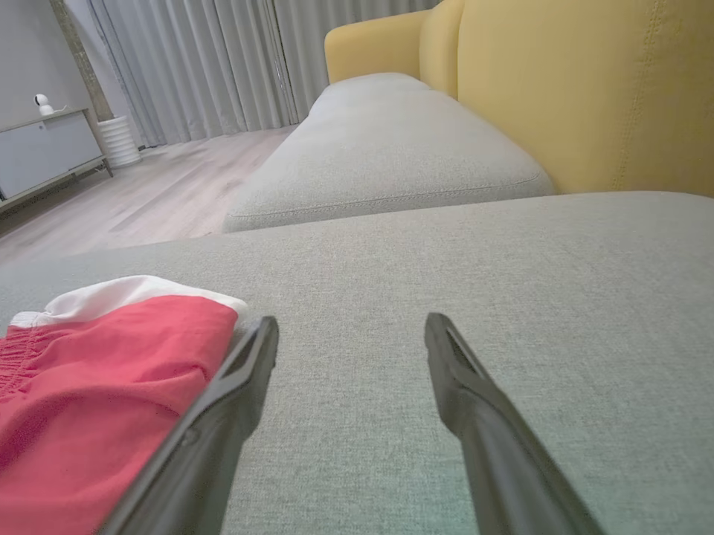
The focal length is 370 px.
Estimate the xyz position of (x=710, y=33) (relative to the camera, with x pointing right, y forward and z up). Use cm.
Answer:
(39.3, 41.3, 26.1)

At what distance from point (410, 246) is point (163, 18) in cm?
396.0

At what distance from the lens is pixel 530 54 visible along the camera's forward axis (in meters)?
0.72

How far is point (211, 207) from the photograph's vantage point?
174.4 cm

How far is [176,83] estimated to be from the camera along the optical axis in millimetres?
3440

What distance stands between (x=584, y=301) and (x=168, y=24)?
4064 mm

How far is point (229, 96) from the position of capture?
3.47m

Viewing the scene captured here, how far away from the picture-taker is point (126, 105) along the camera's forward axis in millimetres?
3542

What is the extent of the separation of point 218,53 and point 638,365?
392.4 centimetres

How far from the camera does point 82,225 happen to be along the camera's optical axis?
1812 mm

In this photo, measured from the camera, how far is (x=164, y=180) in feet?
7.80

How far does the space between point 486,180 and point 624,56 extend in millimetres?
212

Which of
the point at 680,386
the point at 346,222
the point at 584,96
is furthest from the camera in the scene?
the point at 584,96

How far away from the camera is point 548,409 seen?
169 millimetres

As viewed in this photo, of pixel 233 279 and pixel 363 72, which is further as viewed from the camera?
pixel 363 72

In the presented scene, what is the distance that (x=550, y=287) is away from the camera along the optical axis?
24.6 centimetres

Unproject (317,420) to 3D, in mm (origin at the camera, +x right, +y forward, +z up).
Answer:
(-19, 176, -77)

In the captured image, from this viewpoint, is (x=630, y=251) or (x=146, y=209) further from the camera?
(x=146, y=209)

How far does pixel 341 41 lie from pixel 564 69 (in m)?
2.34

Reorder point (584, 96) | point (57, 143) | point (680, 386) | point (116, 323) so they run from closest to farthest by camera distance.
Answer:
point (680, 386) < point (116, 323) < point (584, 96) < point (57, 143)

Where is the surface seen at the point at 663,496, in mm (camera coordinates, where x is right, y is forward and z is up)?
(118, 132, -88)

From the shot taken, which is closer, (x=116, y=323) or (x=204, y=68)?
(x=116, y=323)

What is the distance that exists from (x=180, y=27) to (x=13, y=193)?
7.002 feet
